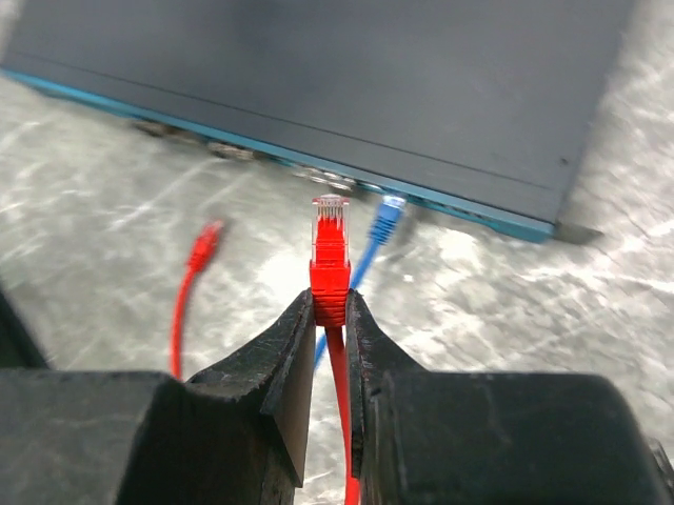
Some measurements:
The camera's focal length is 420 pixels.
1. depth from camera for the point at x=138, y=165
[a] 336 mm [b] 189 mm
[a]
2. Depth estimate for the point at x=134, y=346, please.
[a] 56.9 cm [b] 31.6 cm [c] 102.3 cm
[b]
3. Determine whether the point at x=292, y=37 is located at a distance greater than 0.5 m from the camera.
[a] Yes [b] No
[b]
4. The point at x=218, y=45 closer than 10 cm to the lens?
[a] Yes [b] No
[b]
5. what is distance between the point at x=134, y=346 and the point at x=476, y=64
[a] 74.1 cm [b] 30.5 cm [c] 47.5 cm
[b]
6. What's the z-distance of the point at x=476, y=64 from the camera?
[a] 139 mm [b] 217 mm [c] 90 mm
[b]
